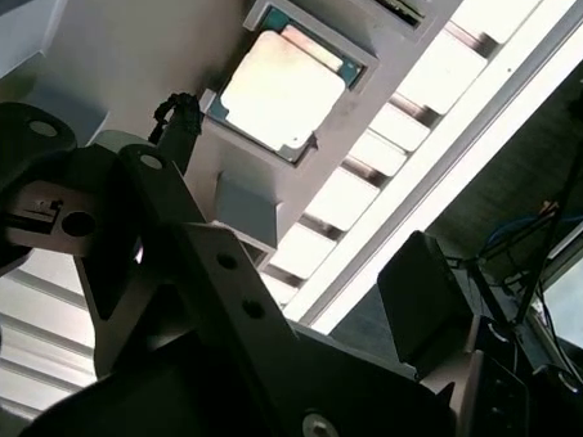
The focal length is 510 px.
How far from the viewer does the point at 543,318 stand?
119.0 centimetres

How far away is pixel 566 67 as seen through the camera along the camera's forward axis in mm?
239

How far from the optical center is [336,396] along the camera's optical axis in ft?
0.24

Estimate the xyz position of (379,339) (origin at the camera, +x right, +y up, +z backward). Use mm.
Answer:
(262, -366, -1546)

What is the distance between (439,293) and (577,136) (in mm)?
1241

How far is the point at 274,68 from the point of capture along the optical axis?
21.1cm

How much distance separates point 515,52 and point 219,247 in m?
0.20

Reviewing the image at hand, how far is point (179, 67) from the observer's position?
8.83 inches

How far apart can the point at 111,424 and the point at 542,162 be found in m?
1.33

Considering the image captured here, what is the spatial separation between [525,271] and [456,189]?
3.833 ft

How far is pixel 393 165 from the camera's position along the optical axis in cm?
26.4

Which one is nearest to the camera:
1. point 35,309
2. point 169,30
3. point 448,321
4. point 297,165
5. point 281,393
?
point 281,393

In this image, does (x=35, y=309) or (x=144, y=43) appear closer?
(x=144, y=43)

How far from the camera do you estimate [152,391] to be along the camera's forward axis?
0.226 ft

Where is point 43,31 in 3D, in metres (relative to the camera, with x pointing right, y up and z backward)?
(-0.102, 0.077, -0.204)

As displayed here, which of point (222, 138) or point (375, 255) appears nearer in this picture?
point (222, 138)

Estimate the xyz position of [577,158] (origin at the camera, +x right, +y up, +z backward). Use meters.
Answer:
(0.658, 0.138, -1.197)

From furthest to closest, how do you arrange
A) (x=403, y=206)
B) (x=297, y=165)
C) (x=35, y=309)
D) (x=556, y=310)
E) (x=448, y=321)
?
1. (x=556, y=310)
2. (x=35, y=309)
3. (x=403, y=206)
4. (x=297, y=165)
5. (x=448, y=321)

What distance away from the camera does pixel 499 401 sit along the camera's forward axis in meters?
0.09

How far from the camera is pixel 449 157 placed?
0.26 metres

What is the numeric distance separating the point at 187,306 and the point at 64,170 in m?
0.04

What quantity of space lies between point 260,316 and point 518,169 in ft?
4.20
